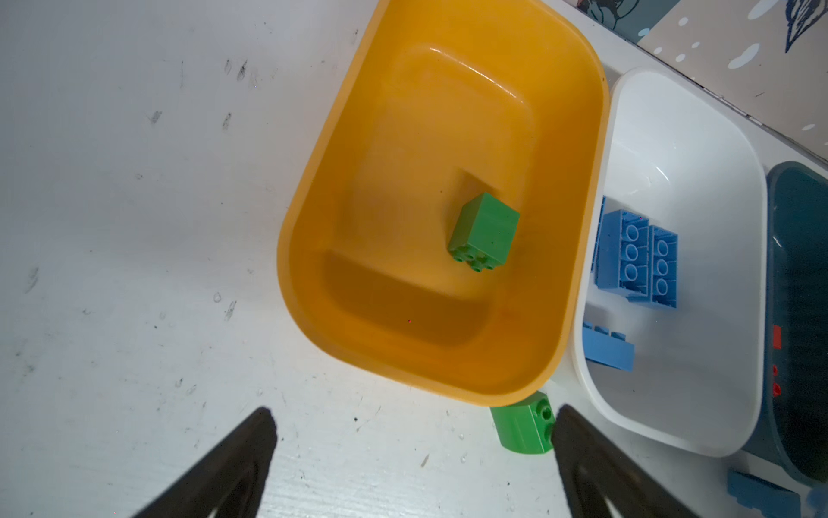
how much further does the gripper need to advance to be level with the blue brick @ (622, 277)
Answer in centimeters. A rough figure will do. 14 centimeters.
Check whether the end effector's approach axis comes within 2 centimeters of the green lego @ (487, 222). No.
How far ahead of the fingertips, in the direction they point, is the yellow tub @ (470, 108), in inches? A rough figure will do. 8 inches.
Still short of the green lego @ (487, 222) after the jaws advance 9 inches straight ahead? No.
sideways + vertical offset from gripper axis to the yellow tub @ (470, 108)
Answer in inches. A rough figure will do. 2 inches to the right, 3 inches up.
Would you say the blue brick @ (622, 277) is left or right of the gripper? Right.
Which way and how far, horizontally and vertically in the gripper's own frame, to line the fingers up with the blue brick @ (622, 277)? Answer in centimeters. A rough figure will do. 18 centimeters to the right, 4 centimeters down.
